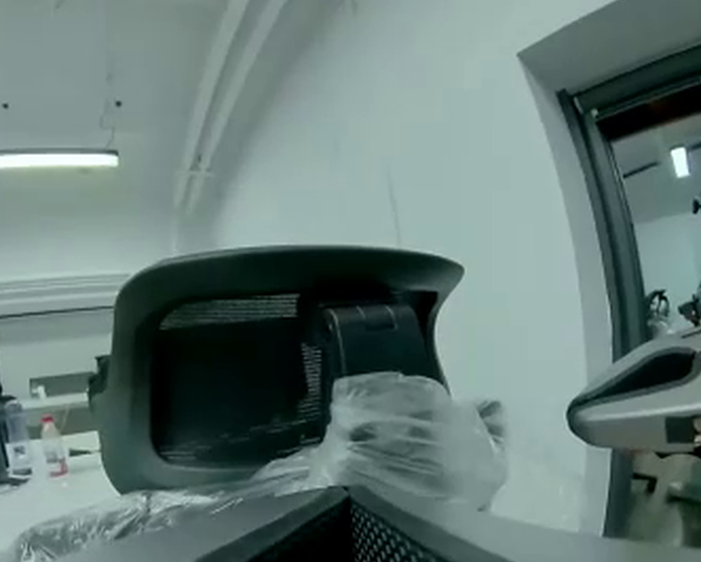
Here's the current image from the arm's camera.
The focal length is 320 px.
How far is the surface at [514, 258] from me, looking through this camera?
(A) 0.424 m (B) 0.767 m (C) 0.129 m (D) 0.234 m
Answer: B
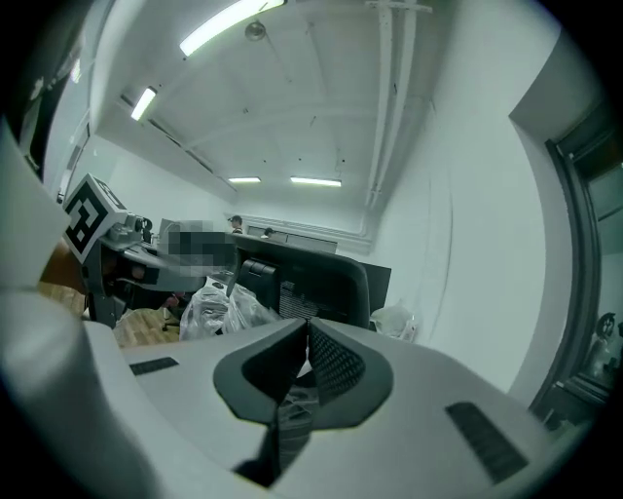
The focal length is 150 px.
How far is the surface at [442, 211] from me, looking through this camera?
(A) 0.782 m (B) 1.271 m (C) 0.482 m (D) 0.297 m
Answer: A
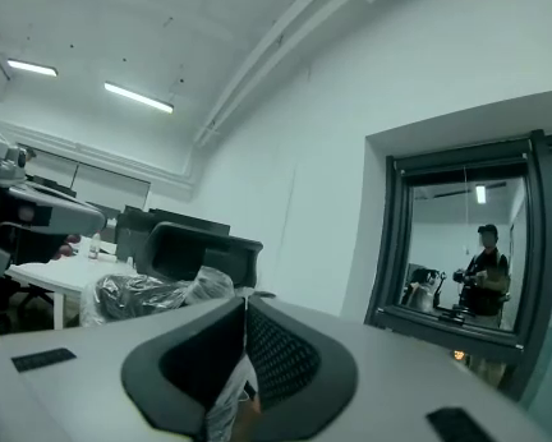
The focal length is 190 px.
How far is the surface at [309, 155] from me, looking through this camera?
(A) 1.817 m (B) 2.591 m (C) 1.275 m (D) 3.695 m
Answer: C
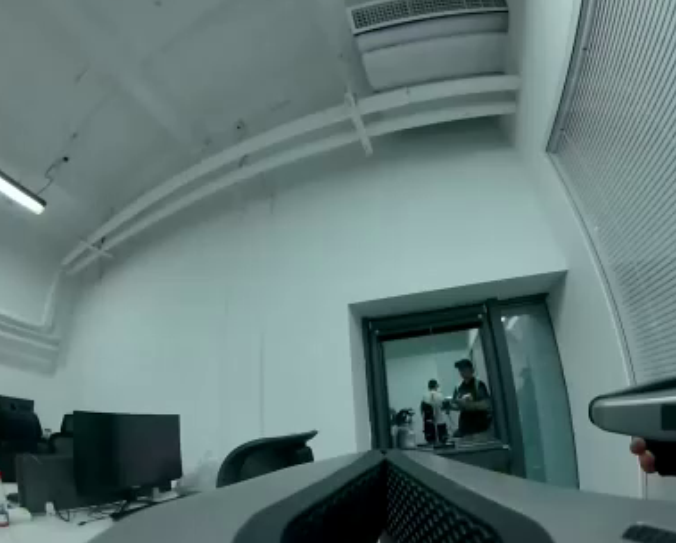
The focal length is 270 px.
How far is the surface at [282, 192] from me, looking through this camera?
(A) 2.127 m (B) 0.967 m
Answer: A
